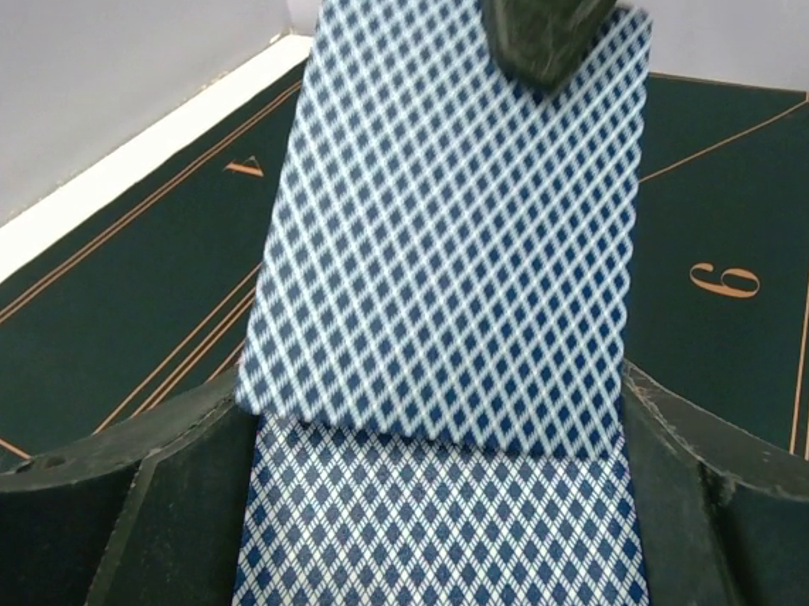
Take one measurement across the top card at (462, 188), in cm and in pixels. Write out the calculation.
True size ≈ 7.2 cm
Opposite edges: (424, 436), (485, 39)
Size in the image = √((485 - 424)² + (436 - 39)²) = 402 px
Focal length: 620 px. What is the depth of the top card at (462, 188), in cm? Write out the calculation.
Distance = focal length · true size / size in the image = 620 · 7.2 / 402 = 11.1 cm
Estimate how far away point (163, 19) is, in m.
0.661
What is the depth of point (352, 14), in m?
0.111
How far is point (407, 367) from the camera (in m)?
0.102
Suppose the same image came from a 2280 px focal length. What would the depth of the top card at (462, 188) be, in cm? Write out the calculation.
Distance = focal length · true size / size in the image = 2280 · 7.2 / 402 = 40.8 cm
